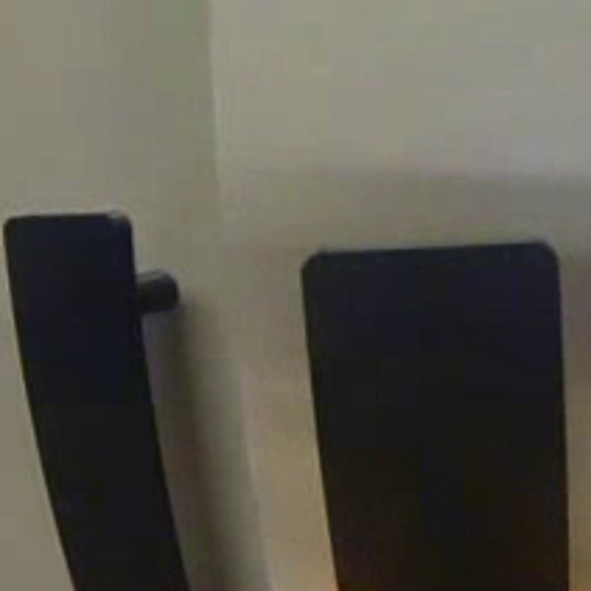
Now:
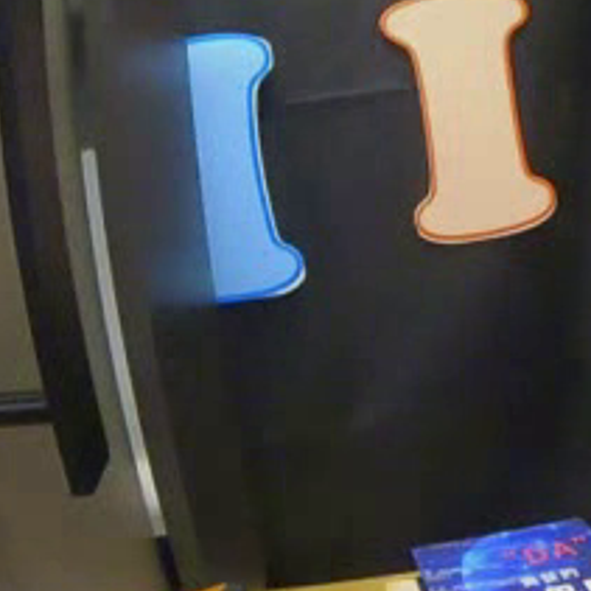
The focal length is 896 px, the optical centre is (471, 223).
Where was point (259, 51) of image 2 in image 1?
out of view
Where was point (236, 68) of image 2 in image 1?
out of view
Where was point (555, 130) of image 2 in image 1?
out of view
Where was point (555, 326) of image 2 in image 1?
out of view
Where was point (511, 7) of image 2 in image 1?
out of view
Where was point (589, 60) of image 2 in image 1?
out of view
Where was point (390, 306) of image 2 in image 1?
out of view
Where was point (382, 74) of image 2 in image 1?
out of view
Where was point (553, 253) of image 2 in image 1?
out of view
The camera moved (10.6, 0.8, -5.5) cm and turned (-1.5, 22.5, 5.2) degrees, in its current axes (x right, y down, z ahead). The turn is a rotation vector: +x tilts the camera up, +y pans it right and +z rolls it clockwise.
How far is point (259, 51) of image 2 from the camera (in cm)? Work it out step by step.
Match in image 1: out of view, so can't triangulate
Depth by eye ≈ 33.6 cm
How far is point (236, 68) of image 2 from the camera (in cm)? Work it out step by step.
Match in image 1: out of view, so can't triangulate
Depth by eye ≈ 33.2 cm
